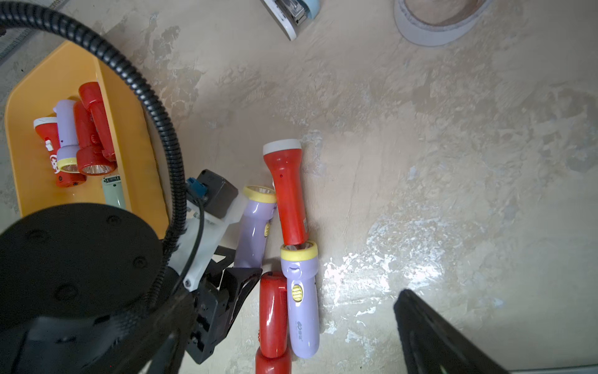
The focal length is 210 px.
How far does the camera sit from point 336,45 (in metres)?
0.266

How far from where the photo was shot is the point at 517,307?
214 millimetres

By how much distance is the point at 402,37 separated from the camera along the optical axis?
9.57 inches

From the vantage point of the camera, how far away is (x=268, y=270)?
29.7cm

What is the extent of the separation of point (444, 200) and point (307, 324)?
20.2cm

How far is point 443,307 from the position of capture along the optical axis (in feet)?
0.766

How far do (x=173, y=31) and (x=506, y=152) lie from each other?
1.582ft

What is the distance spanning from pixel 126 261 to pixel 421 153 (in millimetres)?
275

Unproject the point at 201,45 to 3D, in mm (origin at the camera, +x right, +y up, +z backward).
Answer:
(-147, 203, -327)

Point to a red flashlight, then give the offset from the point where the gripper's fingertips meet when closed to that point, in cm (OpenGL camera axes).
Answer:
(274, 317), offset (-2.7, -10.3, -16.8)

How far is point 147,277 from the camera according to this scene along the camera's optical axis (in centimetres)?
11.4

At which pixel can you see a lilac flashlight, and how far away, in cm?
(301, 301), 24.3 cm

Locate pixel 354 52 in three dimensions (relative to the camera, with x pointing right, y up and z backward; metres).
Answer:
(0.073, 0.152, -0.259)

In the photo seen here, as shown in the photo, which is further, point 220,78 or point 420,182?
point 220,78

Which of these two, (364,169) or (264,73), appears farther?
(264,73)

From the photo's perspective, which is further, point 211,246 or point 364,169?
point 364,169

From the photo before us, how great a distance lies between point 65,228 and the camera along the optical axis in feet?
0.341

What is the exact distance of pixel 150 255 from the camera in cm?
12.2

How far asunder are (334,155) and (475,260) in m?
0.186
